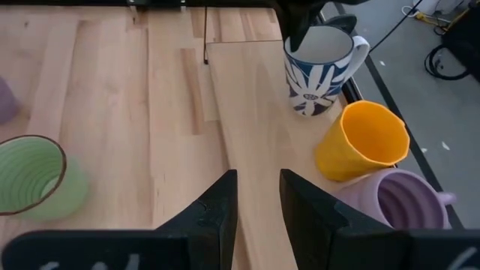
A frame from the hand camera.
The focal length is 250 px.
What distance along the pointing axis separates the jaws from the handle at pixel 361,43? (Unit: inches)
~9.0 inches
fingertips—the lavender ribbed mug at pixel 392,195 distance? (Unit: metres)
~0.266 metres
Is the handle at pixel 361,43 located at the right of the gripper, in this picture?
yes
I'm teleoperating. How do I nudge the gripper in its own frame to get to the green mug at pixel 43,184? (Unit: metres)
left: 0.279 metres, then down: 0.123 metres, then forward: 0.194 metres
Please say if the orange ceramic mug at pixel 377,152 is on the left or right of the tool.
right
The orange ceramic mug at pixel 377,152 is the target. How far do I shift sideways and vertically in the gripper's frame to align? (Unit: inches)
right: 7.0 inches, then down: 3.2 inches
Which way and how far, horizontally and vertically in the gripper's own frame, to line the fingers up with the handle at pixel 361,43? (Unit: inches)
right: 5.6 inches, then up: 2.3 inches
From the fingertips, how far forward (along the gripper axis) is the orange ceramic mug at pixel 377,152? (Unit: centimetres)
~20.6 centimetres
